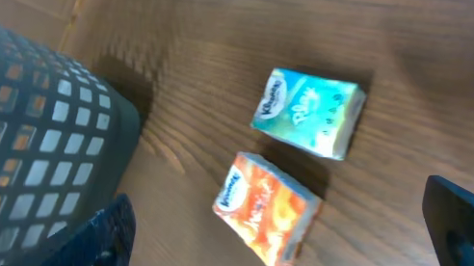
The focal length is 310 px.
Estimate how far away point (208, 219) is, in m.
0.288
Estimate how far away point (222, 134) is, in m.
0.307
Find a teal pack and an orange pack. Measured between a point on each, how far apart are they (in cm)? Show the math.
Teal pack: at (310, 105), depth ≈ 21.9 cm
Orange pack: at (265, 204), depth ≈ 22.2 cm
Difference in the image plane ≈ 7.7 cm
Depth difference = 22.2 - 21.9 = 0.3 cm
Straight-line distance = √(difference in the image plane² + depth difference²) = √(7.7² + 0.3²) = 7.7 cm
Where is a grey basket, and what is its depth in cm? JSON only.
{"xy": [51, 124], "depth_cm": 29.8}
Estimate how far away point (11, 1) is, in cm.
59.5
